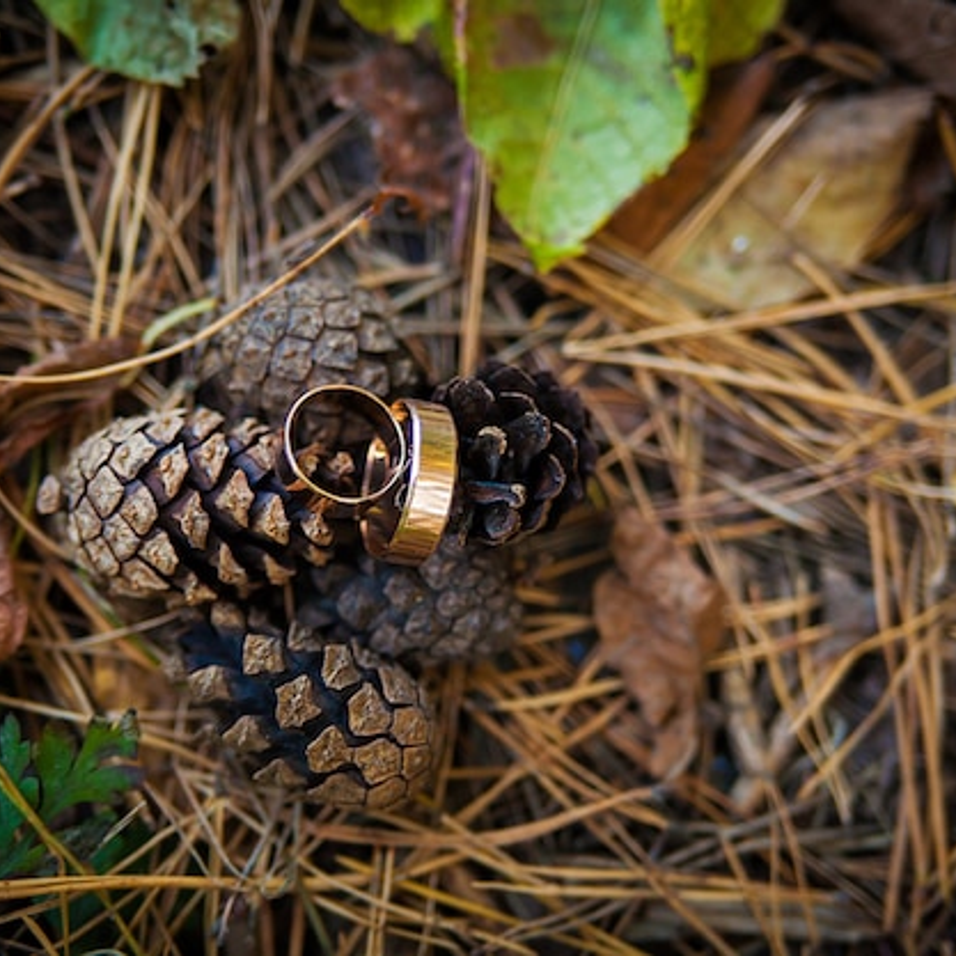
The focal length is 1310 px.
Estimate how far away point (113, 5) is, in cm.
22.2
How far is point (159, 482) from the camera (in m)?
0.19
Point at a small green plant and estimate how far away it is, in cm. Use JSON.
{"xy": [53, 796], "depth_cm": 19.5}
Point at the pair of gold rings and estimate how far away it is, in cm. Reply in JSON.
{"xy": [388, 471], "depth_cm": 20.2}
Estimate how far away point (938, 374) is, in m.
0.25
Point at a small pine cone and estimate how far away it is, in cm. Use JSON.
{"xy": [184, 507], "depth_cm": 19.2}
